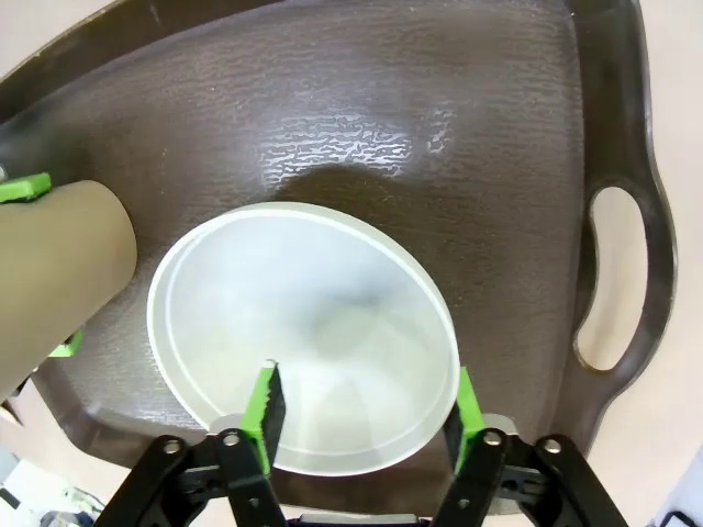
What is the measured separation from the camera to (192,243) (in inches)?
5.12

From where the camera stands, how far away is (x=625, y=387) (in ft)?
0.469

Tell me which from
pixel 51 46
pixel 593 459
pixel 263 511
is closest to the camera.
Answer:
pixel 263 511

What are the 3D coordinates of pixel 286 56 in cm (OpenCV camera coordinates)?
(-2.6, -8.4, 14.0)

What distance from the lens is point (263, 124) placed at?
153 millimetres

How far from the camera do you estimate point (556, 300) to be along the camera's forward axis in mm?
163

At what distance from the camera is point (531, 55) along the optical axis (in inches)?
4.88

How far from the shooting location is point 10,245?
107 millimetres

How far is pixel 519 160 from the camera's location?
5.59 inches

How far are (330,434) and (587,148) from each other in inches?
6.22

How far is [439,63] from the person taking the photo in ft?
0.433

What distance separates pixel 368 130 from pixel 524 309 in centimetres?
10.3

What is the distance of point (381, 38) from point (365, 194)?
0.063m

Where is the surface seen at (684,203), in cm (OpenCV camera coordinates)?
(15.2, -3.1, 13.5)

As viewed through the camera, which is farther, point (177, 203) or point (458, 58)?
point (177, 203)

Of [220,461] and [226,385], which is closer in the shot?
[220,461]

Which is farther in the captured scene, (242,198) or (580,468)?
(242,198)

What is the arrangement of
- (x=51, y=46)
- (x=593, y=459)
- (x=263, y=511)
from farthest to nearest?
(x=593, y=459), (x=51, y=46), (x=263, y=511)

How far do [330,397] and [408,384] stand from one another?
0.112 ft

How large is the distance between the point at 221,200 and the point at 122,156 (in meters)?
0.061

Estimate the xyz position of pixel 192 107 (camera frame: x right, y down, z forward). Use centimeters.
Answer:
(-6.9, -7.2, 15.4)

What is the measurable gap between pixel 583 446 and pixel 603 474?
8.1 cm

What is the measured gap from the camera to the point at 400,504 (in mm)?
213
